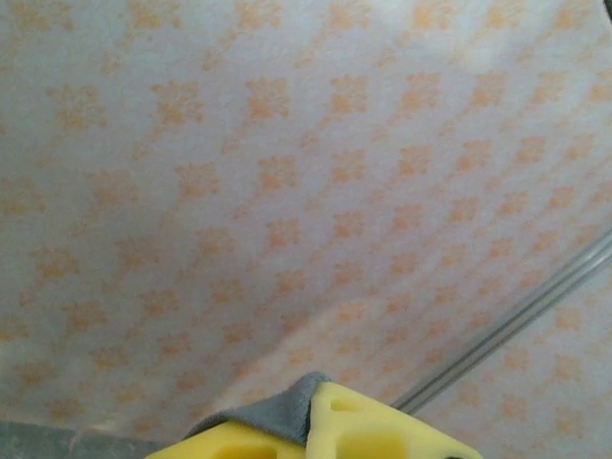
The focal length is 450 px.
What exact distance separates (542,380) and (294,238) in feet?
1.913

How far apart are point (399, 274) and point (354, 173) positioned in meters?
0.228

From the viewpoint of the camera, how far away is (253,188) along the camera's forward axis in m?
0.552

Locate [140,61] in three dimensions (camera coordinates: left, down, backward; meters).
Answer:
(0.156, -0.159, -0.427)

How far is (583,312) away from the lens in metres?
0.847

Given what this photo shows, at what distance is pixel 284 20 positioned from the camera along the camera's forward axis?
44.5cm

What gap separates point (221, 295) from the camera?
0.641m

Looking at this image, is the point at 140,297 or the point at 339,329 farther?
the point at 339,329

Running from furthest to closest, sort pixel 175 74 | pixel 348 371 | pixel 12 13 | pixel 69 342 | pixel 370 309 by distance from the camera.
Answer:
pixel 348 371 > pixel 370 309 > pixel 69 342 > pixel 175 74 > pixel 12 13

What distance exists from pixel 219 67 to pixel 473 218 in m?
0.455

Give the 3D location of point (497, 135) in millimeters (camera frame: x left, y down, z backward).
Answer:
(-262, -127, -619)

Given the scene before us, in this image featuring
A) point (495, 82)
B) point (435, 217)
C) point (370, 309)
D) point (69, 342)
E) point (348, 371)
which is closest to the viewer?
point (495, 82)

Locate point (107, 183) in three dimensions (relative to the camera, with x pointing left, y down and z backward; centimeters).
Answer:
(21.6, -5.0, -48.9)

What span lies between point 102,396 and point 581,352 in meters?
0.832

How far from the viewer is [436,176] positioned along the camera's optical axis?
0.630 m

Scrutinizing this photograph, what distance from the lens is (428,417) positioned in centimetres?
96.3

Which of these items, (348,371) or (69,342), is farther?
(348,371)

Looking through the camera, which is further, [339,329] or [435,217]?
[339,329]

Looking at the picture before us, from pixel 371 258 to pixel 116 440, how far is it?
0.518 m

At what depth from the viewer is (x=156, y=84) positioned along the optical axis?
444 millimetres

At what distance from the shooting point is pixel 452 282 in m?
0.794

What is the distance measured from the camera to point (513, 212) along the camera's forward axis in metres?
0.728

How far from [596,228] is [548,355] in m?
0.253
